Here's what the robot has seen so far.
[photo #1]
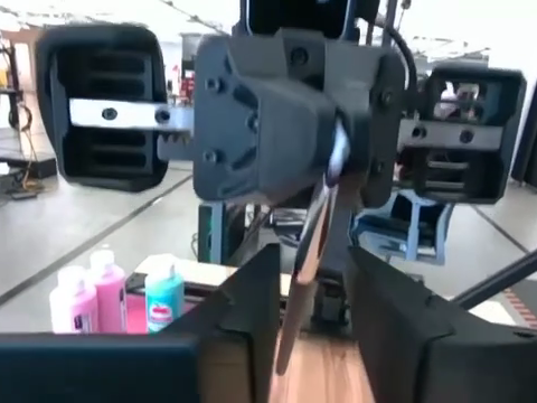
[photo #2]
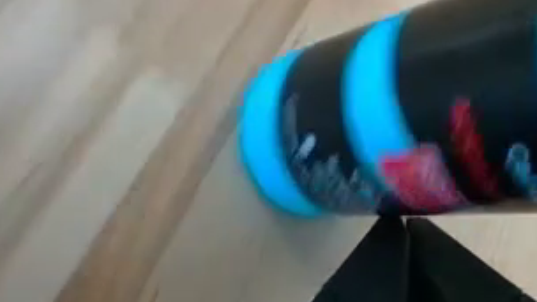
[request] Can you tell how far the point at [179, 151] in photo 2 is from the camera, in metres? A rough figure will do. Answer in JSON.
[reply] {"answer_m": 0.1}
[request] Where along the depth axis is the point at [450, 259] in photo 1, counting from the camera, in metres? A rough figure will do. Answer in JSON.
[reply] {"answer_m": 2.9}
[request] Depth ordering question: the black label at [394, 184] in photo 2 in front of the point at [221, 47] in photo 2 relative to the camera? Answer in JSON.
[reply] {"answer": true}
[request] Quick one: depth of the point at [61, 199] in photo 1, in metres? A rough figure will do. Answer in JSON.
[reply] {"answer_m": 3.8}
